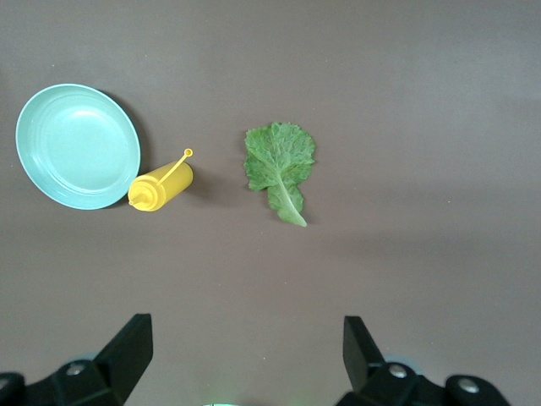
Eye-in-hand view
Camera-to-surface at 423,202 range? A rough figure will do. Don't use digits.
Answer: Five hundred forty-seven millimetres
What's the camera's distance to the surface at 494,251? A rough figure will do. Don't use digits.
Answer: Five hundred sixty-six millimetres
What depth would a depth sensor at the camera report for the surface at 243,220? A rough figure will do. Don't use digits.
Answer: Five hundred sixty-four millimetres
Along the viewing direction, how far away is the surface at 268,62? A rough figure will do. Don't use digits.
Answer: Four hundred ninety-seven millimetres
How much farther from the viewer is the surface at 505,335 than the surface at 291,210? A rough figure will do. Don't use digits.
Answer: Eighty-three millimetres
Distance of the surface at 103,269 from the lens? A rough figure will do. Don't use digits.
Answer: Five hundred ninety-six millimetres
